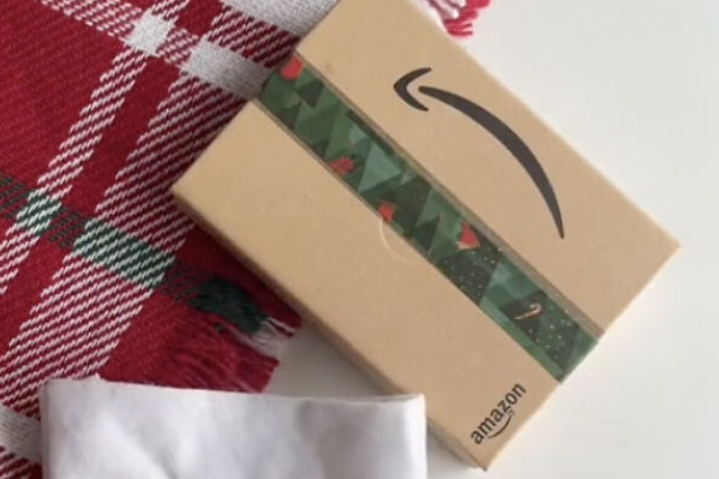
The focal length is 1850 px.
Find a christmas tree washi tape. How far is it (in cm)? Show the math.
Position in the image: (424, 216)
Endpoints: (273, 75), (580, 360)
Size in the image = √((580 − 273)² + (360 − 75)²) = 419 px
Physical size ≈ 11.7 cm
Distance from the camera = focal length × physical size ÷ size in the image = 1850 × 11.7 ÷ 419 = 51.7 cm
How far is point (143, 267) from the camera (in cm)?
53.0
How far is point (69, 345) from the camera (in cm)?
52.8
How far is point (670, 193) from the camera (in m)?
0.536
